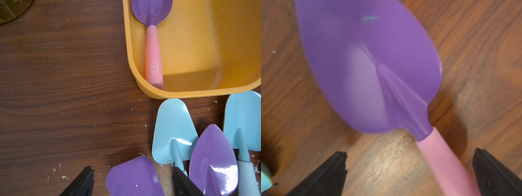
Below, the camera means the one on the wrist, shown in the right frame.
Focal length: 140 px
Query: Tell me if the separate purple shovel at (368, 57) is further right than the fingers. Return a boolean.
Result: false
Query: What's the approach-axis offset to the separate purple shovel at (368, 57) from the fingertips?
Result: 3.2cm
